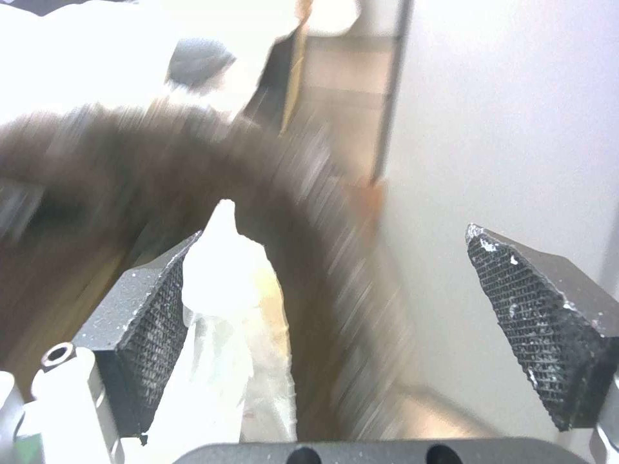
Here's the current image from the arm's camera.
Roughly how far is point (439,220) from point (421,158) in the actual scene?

about 12.9 centimeters

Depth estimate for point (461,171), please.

about 76.2 centimeters

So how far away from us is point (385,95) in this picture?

about 87.6 centimeters

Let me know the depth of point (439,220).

about 79.8 centimeters

